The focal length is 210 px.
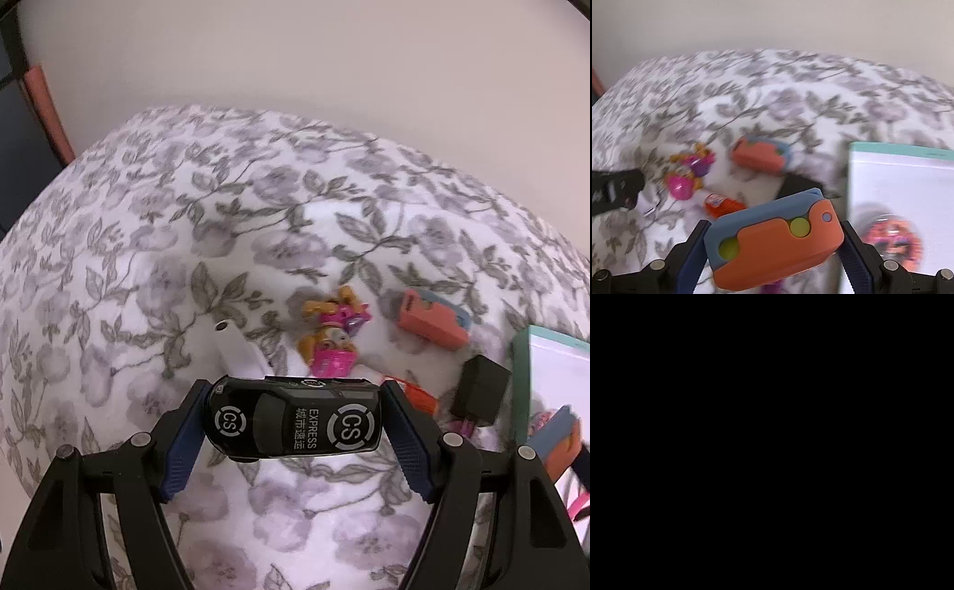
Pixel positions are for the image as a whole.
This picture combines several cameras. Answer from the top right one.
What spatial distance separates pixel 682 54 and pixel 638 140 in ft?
1.221

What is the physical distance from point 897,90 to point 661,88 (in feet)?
1.700

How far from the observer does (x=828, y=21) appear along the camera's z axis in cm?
37.5

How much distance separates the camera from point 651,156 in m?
0.300

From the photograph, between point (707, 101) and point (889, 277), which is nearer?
point (889, 277)

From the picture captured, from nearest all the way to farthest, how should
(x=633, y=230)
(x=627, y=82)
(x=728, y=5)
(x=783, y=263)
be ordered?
(x=783, y=263) → (x=633, y=230) → (x=728, y=5) → (x=627, y=82)

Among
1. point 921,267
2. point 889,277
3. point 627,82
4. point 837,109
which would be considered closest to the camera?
point 889,277

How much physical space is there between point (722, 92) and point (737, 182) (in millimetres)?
205

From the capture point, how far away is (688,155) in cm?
25.7

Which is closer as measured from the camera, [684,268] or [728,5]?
[684,268]

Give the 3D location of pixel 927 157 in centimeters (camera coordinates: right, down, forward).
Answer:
(18.6, 0.8, 20.3)

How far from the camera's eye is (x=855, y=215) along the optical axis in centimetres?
19.5

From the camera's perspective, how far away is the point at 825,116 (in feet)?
0.957

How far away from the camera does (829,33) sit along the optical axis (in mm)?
393

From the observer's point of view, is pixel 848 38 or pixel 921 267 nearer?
pixel 921 267

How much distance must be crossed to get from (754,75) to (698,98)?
0.120 meters

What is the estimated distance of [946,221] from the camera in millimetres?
163

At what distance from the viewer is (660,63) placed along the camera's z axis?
0.599 m

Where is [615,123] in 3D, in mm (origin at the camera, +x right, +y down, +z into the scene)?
(-390, -68, 413)

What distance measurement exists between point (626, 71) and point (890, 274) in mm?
1240

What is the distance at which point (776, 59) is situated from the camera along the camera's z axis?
1.393 feet

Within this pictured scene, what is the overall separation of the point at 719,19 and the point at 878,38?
0.393m

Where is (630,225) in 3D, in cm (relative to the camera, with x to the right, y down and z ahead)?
(-19.9, 10.4, 22.7)
